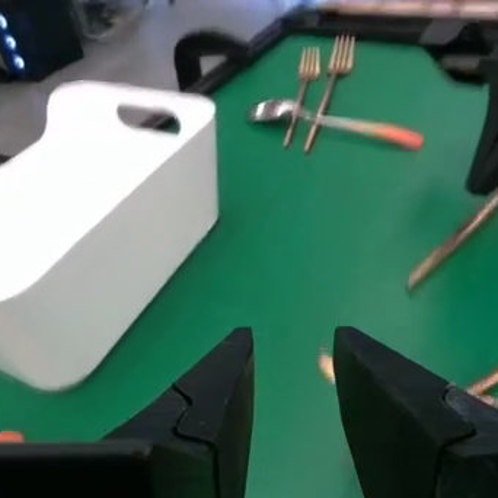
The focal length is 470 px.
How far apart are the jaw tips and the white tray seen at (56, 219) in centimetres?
Roughly 29.1 centimetres.

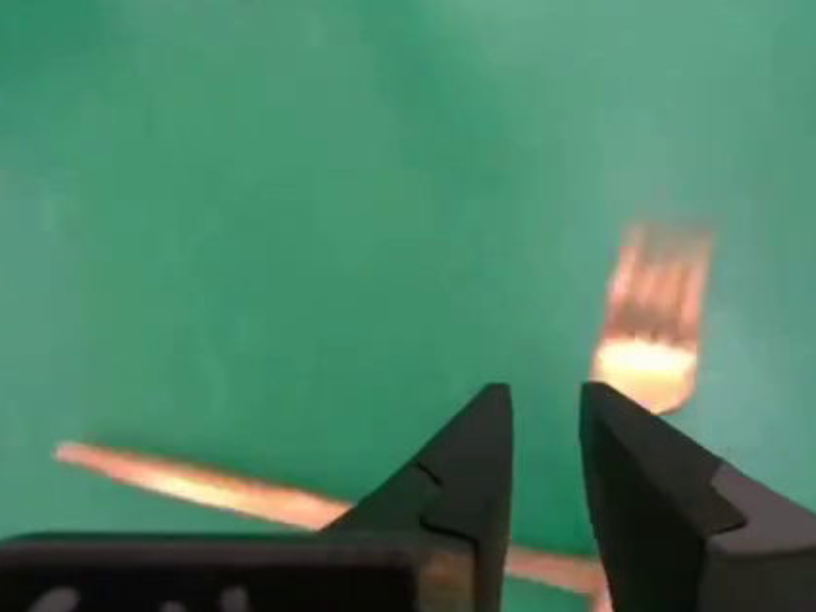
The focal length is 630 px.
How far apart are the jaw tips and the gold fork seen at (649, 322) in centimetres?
Roughly 6.1 centimetres.

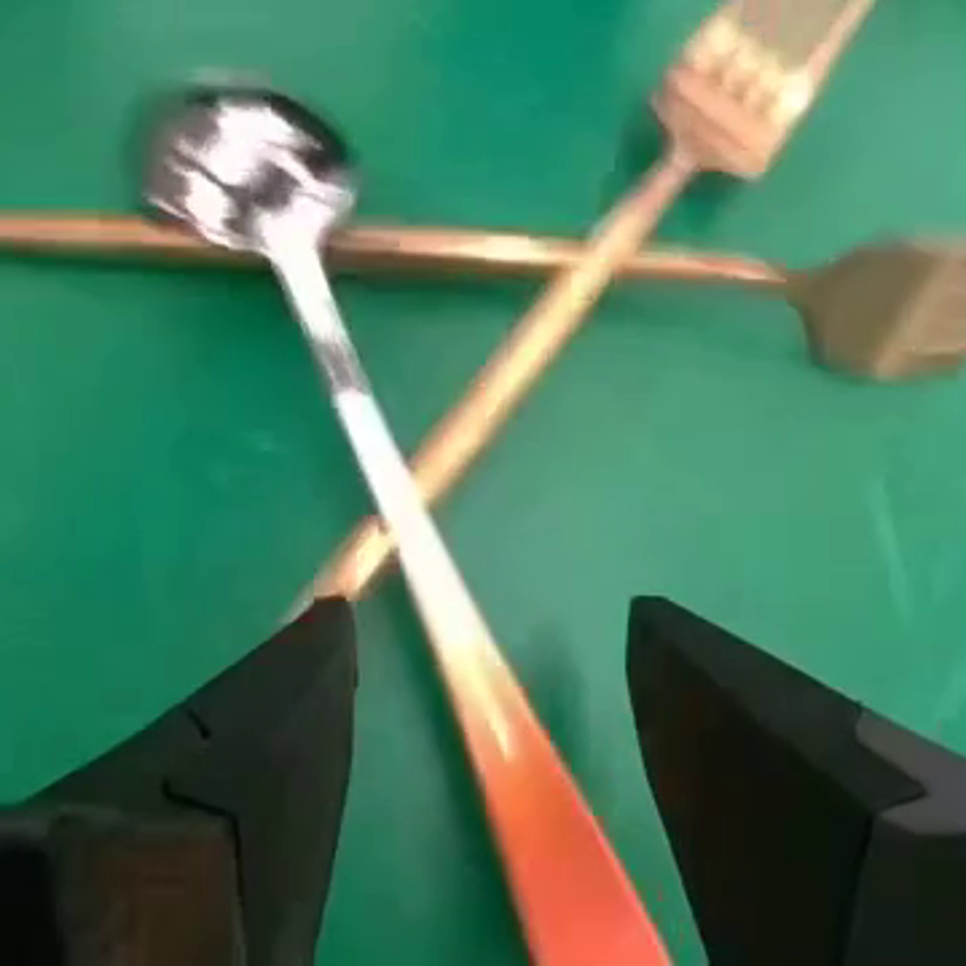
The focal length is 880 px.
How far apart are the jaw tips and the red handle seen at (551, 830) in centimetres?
Roughly 2.4 centimetres.

